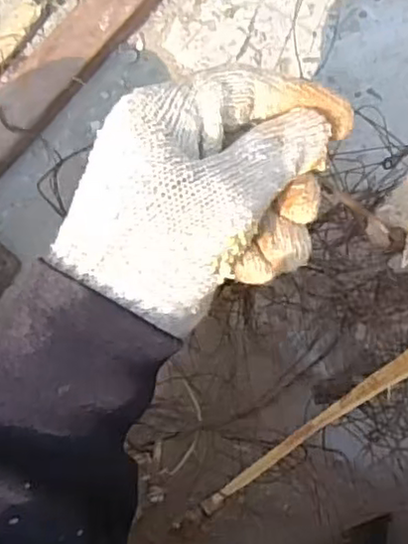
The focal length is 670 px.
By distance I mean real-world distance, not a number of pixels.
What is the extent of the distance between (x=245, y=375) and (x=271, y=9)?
25.9cm

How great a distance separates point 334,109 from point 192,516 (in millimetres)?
340

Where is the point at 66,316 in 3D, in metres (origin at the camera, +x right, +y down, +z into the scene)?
(-0.043, 0.013, 0.212)

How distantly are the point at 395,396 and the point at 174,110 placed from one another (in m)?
0.304

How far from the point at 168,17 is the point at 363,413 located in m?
0.317

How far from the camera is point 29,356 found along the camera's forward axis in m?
0.212

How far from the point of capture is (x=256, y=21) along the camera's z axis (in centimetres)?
46.8

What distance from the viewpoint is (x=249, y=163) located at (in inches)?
9.11

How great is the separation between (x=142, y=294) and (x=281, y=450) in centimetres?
14.4

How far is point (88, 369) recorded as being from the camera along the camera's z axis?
21.3 cm

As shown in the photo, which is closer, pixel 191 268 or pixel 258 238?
pixel 191 268

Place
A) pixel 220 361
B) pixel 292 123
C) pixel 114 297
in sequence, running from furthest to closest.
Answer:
pixel 220 361 > pixel 292 123 > pixel 114 297

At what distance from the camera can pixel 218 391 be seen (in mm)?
449

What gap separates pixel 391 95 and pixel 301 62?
0.226 feet

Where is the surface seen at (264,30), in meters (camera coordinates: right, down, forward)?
(0.044, -0.175, 0.468)

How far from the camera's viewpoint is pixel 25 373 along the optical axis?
0.699 ft

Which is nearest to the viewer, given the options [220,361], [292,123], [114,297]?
[114,297]

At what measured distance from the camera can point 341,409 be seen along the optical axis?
12.43 inches

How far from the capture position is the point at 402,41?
453 mm

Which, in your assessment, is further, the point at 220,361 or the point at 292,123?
the point at 220,361

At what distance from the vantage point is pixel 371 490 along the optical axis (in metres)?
0.463

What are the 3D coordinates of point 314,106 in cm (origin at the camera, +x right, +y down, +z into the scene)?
(4.3, -6.5, 25.6)

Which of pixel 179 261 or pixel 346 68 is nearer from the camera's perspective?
pixel 179 261
